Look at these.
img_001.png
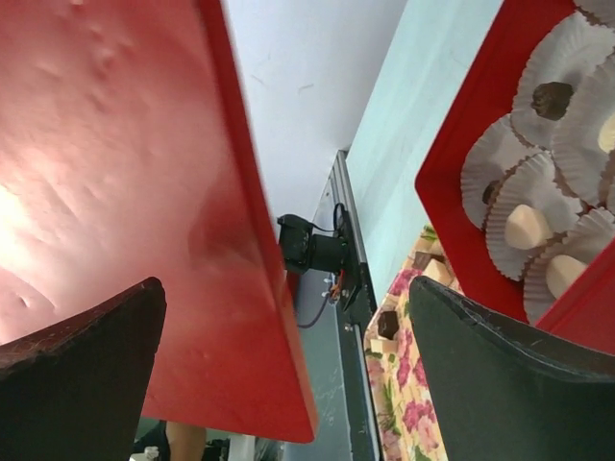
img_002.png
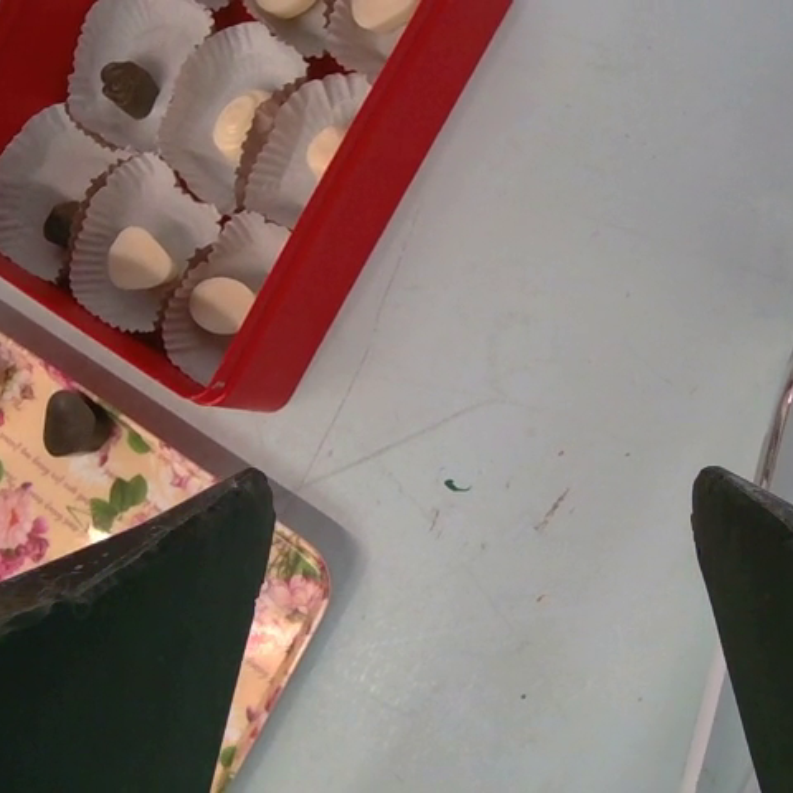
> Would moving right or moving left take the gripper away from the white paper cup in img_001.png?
left
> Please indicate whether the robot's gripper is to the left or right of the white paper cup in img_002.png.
right
